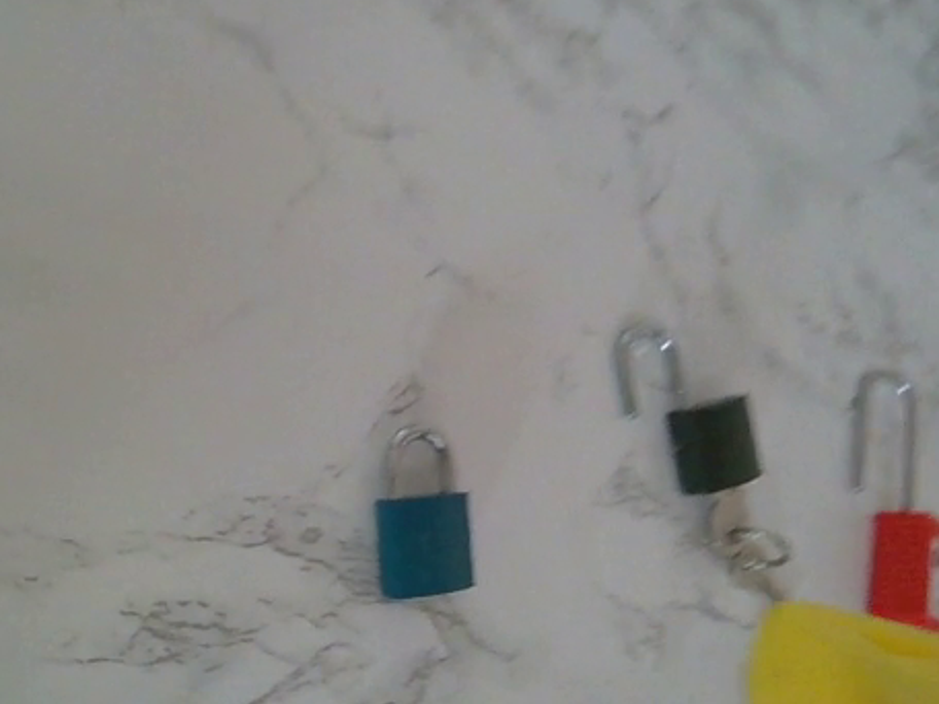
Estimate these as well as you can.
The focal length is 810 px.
Query: For the red padlock at (921,567) to be kept by the crop, which half of the frame should be trimmed off, right or left?
(A) right
(B) left
Result: B
Query: To line the black padlock at (713,441) up horizontally with the red padlock at (921,567) in the image, which way should it slide, right or left?
(A) right
(B) left
Result: A
Query: Is the list [the small blue padlock at (425,528), the black padlock at (713,441)] already sorted by image x from largest to smallest, with x growing rightward?
(A) no
(B) yes
Result: A
Query: If fog creeps into the image from the top edge, which of the black padlock at (713,441) or the red padlock at (921,567) is swallowed first?
(A) the black padlock
(B) the red padlock
Result: A
